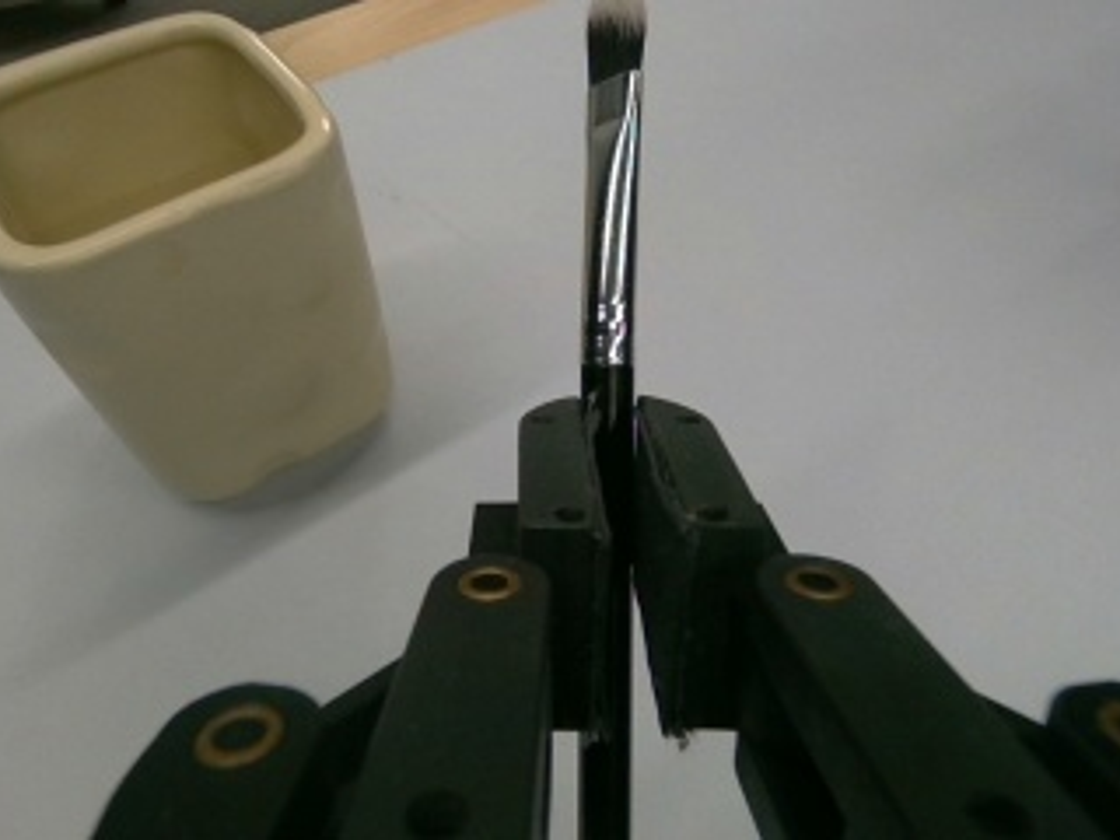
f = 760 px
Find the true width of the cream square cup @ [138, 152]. Just about 7.8 centimeters.
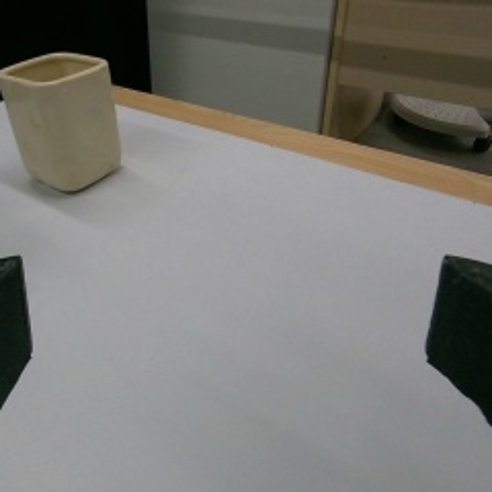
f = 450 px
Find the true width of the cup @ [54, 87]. Just about 9.7 centimeters.
